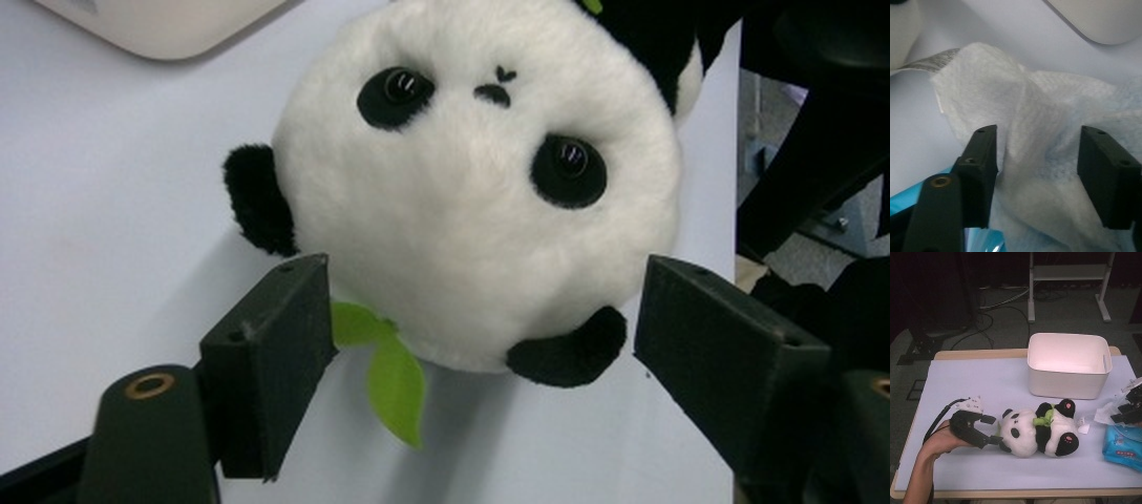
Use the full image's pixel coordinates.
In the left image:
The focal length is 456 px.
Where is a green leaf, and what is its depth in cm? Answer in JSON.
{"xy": [383, 364], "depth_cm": 12.8}
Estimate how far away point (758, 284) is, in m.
0.40
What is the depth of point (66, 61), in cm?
23.0
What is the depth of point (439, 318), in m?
0.13
